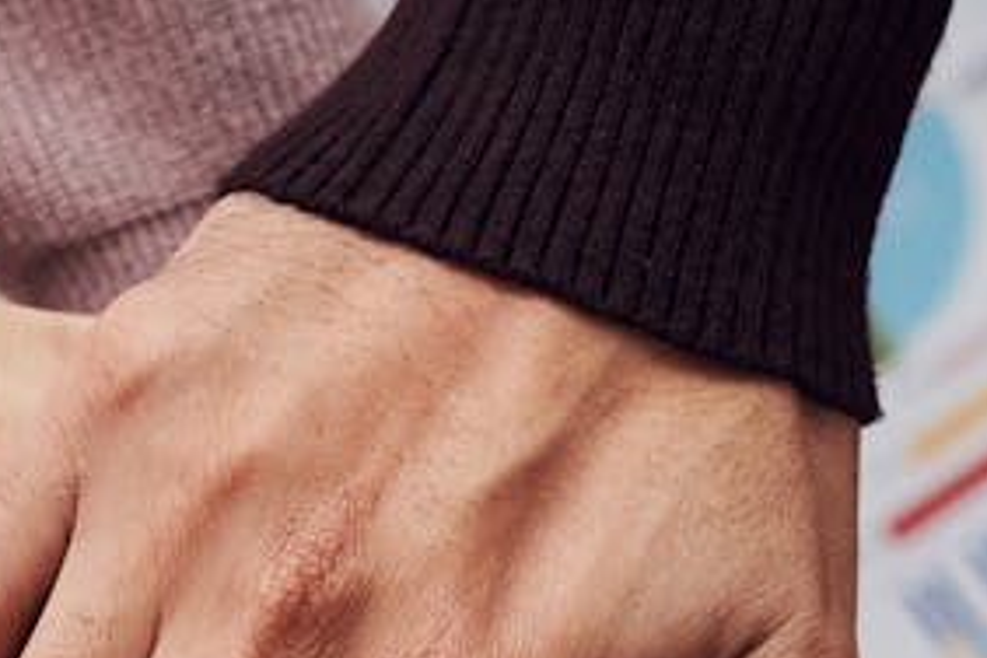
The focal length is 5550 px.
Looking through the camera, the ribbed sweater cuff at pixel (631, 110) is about 83.7 cm away.
